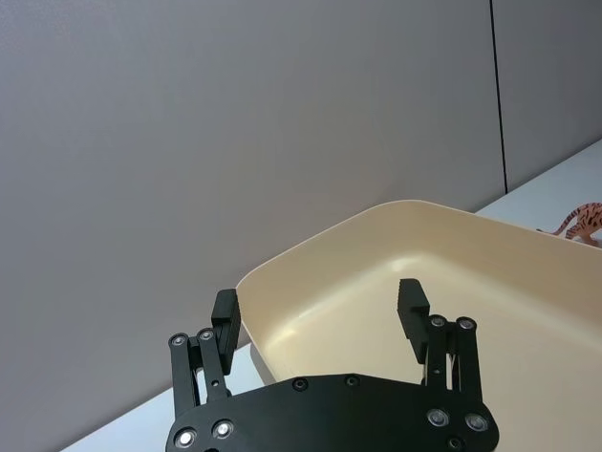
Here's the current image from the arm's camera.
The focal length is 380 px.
Looking at this photo, what's the depth of the spot at <352, 438> in inches? Answer: About 4.3in.
So how much further back is the spot at <554, 242> than the spot at <530, 439>, then in inches? Answer: About 2.2in.
Guess how far the spot at <162, 92> is from the lens. In inches, please. Answer: About 12.7in.
Can you tell how far the spot at <528, 381> is from the camera in inches? Answer: About 11.3in.
depth from camera for the spot at <202, 58>
In inches, please. Answer: About 12.9in.
the depth at the spot at <138, 22> in inches? Answer: About 11.8in.
Could you tell me how far apart the spot at <352, 438> and the spot at <554, 242> really are in inches? Answer: About 11.1in.
